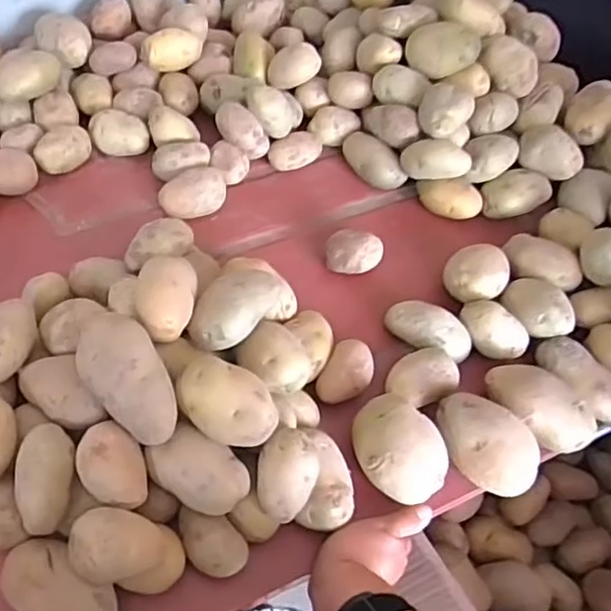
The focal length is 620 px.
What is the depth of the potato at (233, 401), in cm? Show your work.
Endpoints: (177, 378), (277, 427)
Real size: about 8.7 cm
Size in pixels = sqrt((277 - 177)^2 + (427 - 378)^2) = 111 px
Distance from the camera = focal length * real size / size in pixels = 620 * 8.7 / 111 = 48.6 cm
